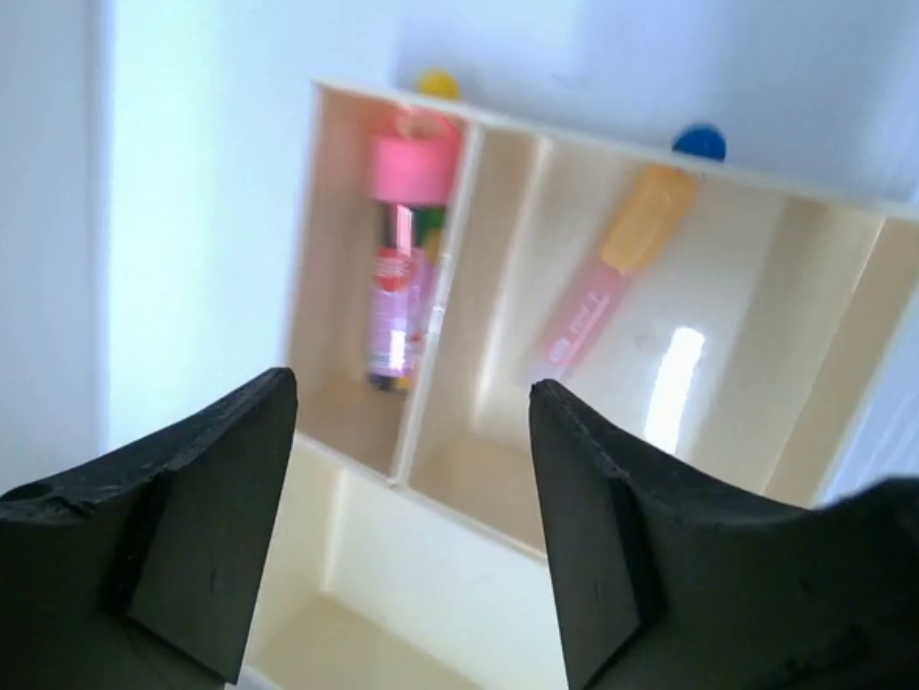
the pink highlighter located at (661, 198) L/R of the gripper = right
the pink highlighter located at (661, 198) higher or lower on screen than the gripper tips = higher
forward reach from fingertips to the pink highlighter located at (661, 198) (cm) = 12
